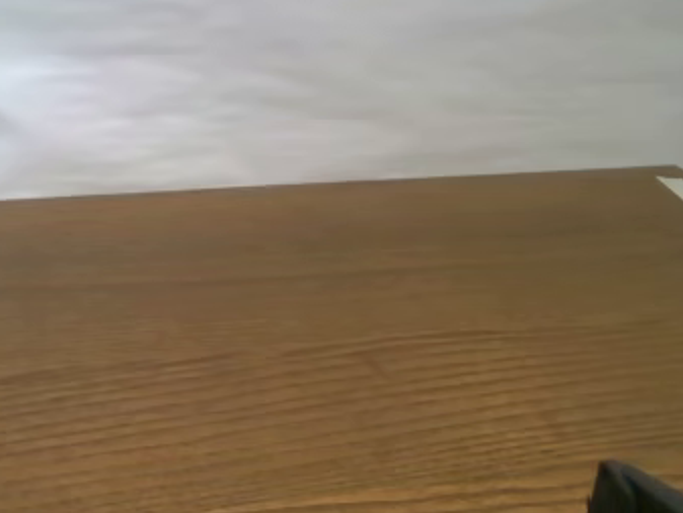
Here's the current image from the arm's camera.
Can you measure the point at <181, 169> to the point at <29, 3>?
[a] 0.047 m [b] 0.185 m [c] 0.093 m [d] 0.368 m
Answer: b
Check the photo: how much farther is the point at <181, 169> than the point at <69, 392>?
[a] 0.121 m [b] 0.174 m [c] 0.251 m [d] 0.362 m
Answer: c
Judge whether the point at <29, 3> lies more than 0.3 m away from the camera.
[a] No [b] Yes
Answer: b
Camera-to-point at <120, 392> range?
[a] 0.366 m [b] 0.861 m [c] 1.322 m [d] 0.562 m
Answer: a
